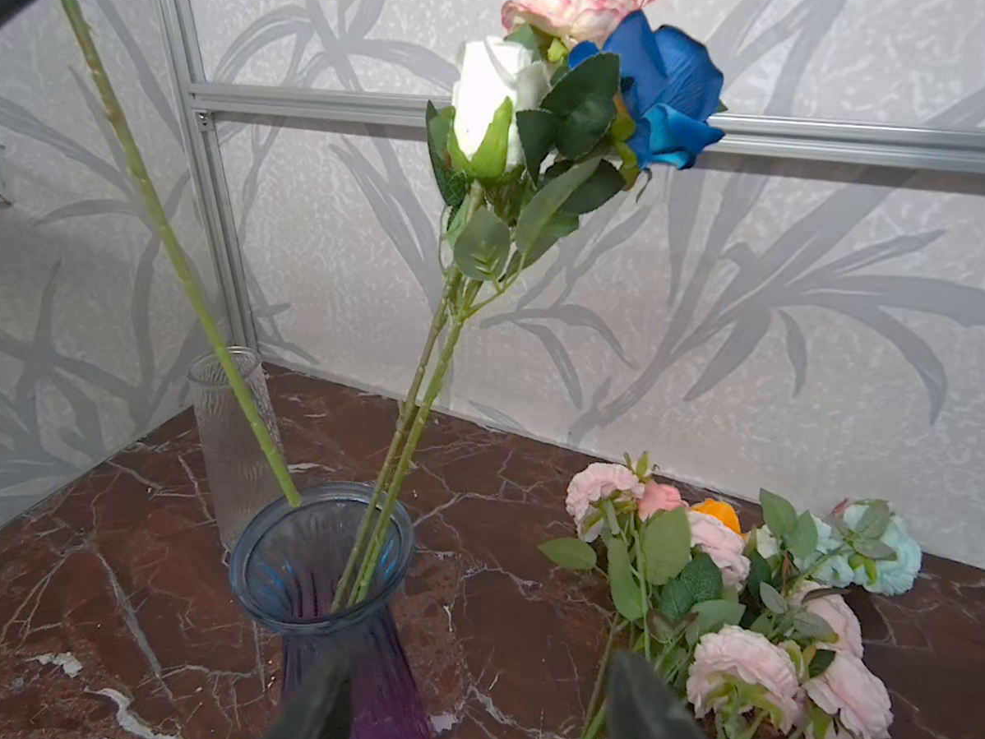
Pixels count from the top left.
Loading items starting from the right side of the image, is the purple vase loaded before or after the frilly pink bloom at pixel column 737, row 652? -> After.
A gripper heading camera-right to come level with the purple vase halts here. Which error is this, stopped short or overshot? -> Overshot.
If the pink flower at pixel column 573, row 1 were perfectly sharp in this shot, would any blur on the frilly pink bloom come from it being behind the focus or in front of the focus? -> Behind the focus.
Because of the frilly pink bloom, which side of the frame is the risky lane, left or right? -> Right.
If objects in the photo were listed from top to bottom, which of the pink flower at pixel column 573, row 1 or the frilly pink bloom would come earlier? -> The pink flower.
